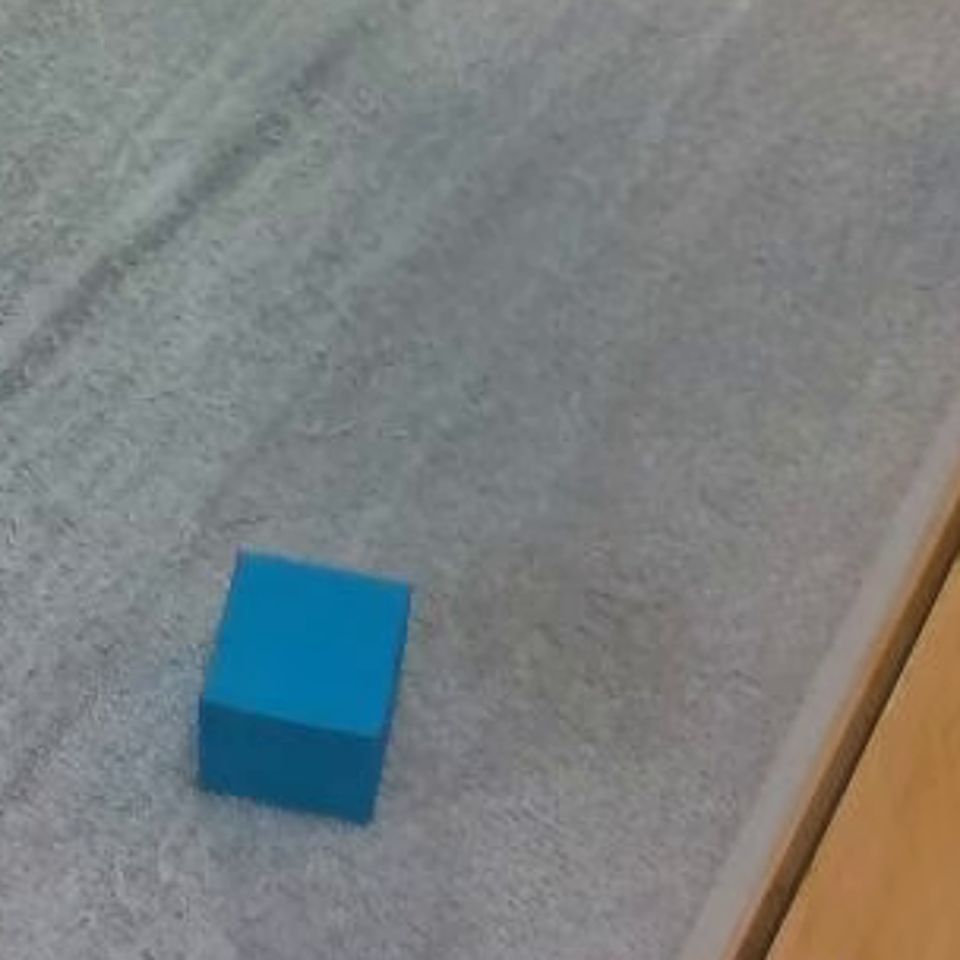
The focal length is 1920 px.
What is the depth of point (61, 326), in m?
0.39
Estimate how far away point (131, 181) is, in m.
0.41
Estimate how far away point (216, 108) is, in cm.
42.7
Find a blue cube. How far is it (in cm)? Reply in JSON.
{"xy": [304, 683], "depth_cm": 31.1}
